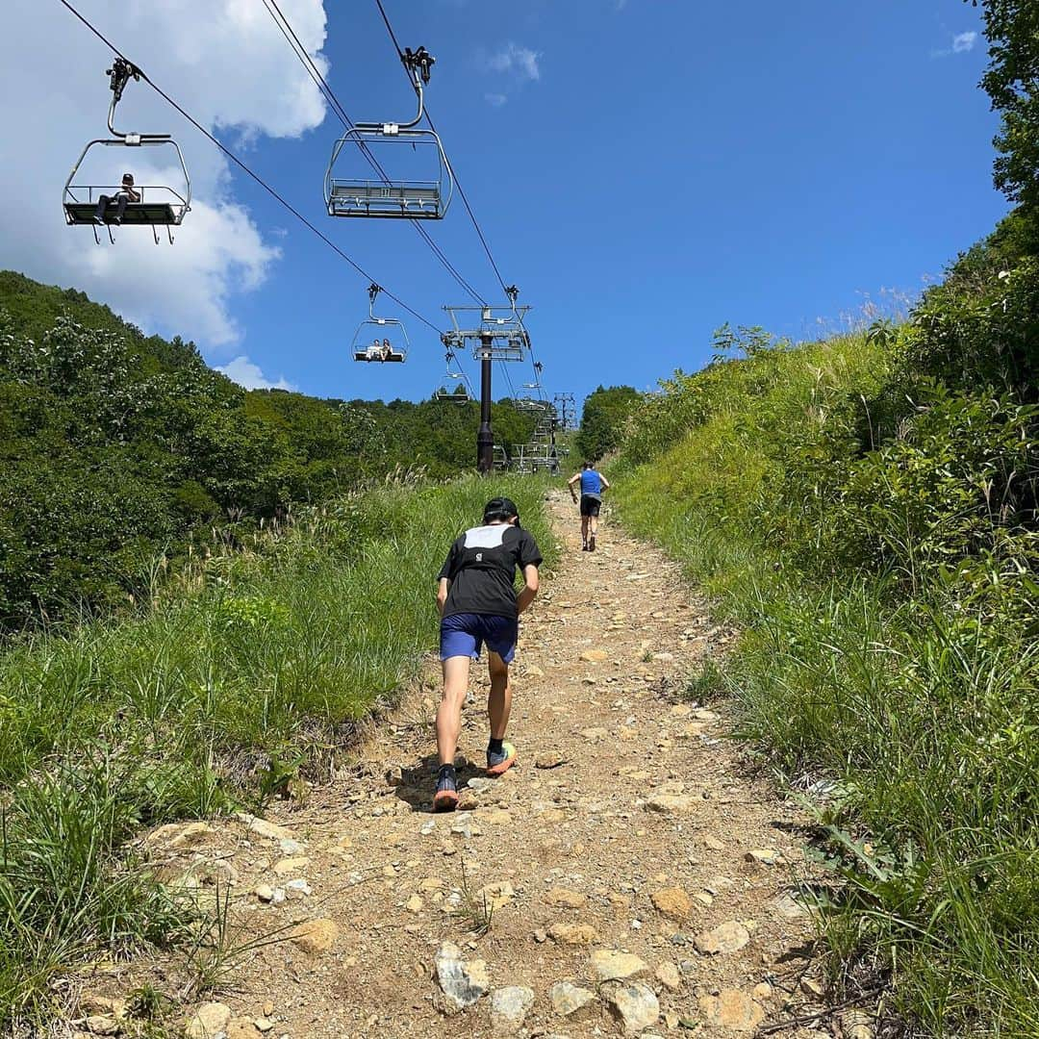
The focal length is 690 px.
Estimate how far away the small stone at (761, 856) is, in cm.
263.7
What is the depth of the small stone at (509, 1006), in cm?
214.3
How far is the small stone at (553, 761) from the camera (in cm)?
394.3
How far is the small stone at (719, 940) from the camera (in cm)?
227.9
